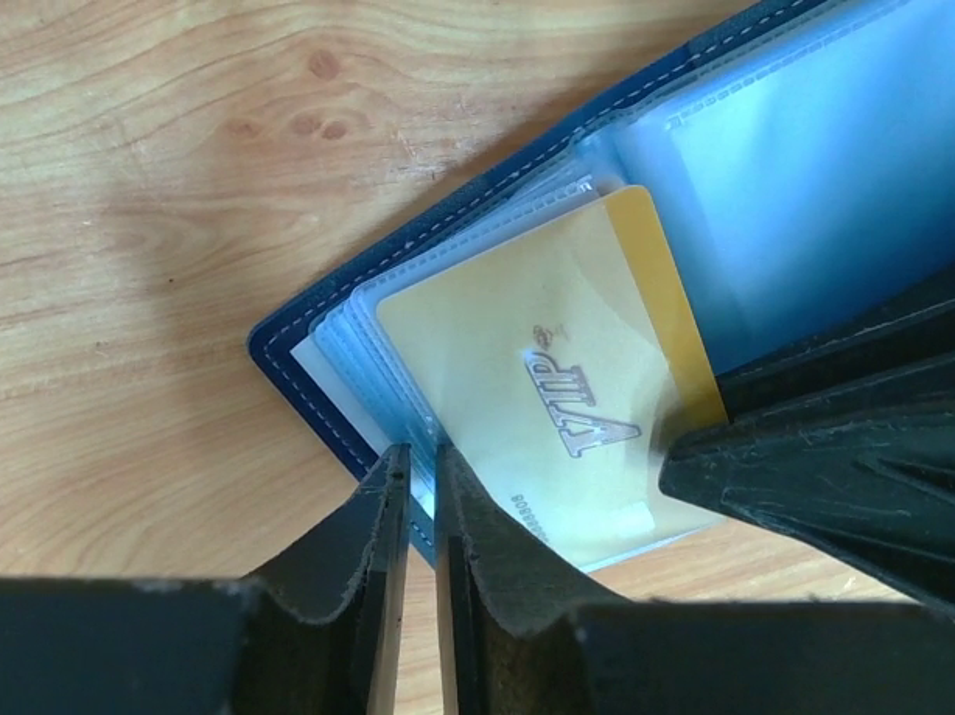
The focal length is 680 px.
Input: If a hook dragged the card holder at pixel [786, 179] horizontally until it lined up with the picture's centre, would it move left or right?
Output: Left
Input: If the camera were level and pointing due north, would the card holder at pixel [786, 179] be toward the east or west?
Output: East
